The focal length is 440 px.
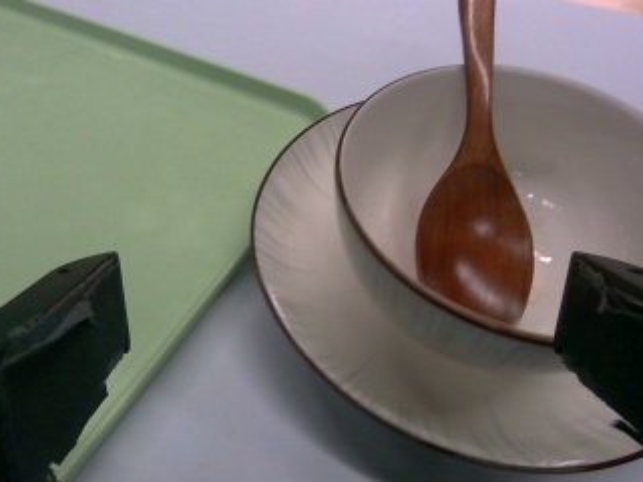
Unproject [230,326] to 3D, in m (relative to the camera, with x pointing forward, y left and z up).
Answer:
(0.184, 0.039, -0.036)

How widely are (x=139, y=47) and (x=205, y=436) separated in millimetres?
262

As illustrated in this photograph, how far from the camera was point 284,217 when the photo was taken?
0.193 m

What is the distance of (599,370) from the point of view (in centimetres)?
8.2

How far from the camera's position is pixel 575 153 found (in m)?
0.170

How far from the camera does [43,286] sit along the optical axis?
0.070 m

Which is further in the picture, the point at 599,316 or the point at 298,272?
the point at 298,272

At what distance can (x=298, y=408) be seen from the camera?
16.5 centimetres

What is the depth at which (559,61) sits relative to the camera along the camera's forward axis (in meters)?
0.315

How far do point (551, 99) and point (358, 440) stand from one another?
14.7 centimetres

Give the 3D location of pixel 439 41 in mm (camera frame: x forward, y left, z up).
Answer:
(327, -87, 149)

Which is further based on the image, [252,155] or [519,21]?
[519,21]

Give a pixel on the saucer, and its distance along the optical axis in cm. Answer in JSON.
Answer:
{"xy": [360, 352], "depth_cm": 16.6}

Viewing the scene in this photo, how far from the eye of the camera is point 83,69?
28.7 centimetres

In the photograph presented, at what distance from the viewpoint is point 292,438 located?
0.159 m

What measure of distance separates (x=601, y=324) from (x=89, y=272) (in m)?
0.093

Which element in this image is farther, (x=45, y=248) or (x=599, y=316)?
(x=45, y=248)

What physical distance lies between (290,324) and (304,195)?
75 millimetres
